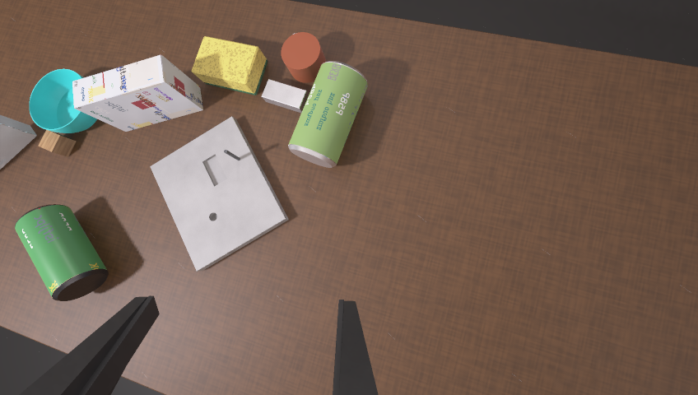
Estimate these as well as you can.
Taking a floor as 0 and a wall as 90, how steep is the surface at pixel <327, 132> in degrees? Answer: Approx. 30 deg.
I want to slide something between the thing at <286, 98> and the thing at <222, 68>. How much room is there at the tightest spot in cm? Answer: Approx. 1.8 cm.
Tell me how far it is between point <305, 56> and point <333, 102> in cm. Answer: Approx. 9.4 cm.
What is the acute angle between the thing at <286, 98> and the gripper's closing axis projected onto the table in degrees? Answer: Approx. 20 deg.
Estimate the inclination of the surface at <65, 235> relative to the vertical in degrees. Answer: Approx. 32 deg.
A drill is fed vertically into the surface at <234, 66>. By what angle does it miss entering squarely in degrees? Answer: Approx. 0 deg.
